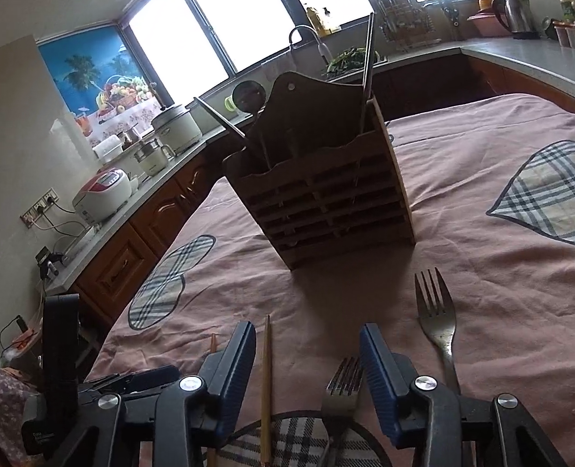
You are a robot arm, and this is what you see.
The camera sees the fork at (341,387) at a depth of 17.3 cm.
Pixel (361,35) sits 142.3 cm from the camera.
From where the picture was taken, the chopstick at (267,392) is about 19.8 cm away.
